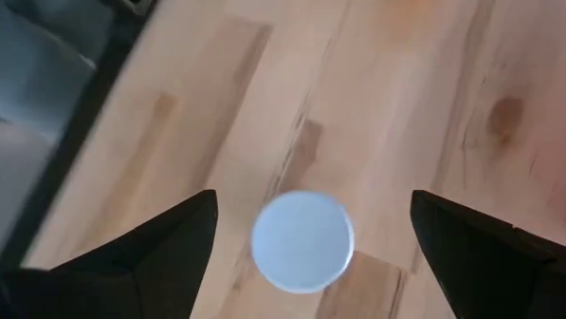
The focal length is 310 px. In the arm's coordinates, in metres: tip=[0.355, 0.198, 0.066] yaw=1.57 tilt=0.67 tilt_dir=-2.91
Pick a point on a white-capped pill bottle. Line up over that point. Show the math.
White-capped pill bottle: pixel (301, 240)
Where the gripper would land: (320, 201)
Gap right in the image ≈ -0.007 m
Gap up in the image ≈ -0.014 m
Image right, in the arm's axes = (cos(yaw), sin(yaw)) = (cos(1.57), sin(1.57)) = (0.001, 1.000)
Image up, in the arm's axes = (-sin(yaw), cos(yaw)) = (-1.000, 0.001)
Move = gap right × image right + gap up × image up = -0.007 × (0.001, 1.000) + (-0.014) × (-1.000, 0.001) = (0.014, -0.007) m
Goal = tip + move = (0.355, 0.198) + (0.014, -0.007) = (0.369, 0.191) m
Distance to move = √(0.014² + (-0.007)²) = 0.016 m
Lined up before the move (within 0.02 m)? 0.016 < 0.02, so yes
